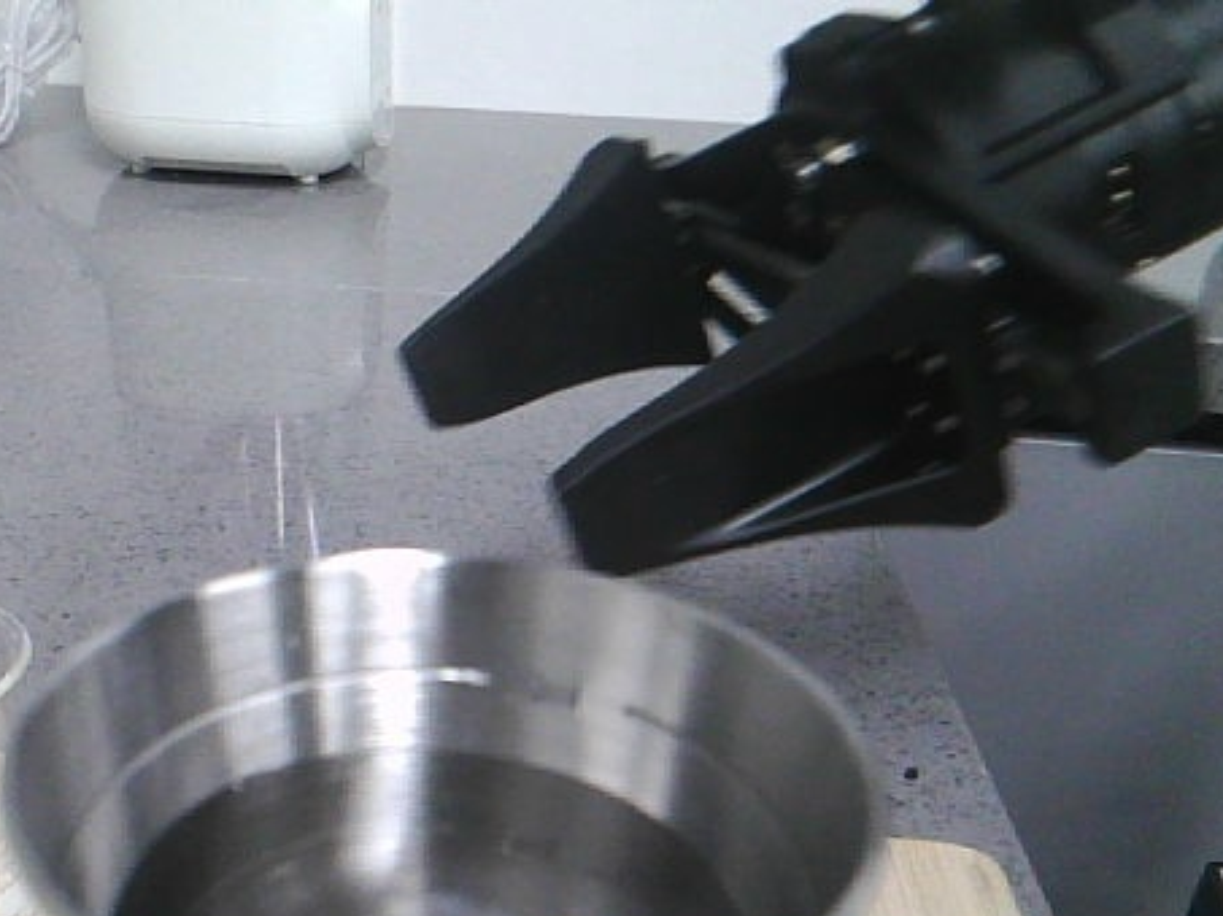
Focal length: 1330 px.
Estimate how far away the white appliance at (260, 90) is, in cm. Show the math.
Real size ≈ 20.9 cm
Edges: (85, 90), (387, 90)
Size in the image = 387 - 85 = 302 px
Distance = focal length · real size / size in the image = 1330 · 20.9 / 302 = 92.0 cm
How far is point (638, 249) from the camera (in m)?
0.293
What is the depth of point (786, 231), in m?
0.282
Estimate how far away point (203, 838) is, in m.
0.118
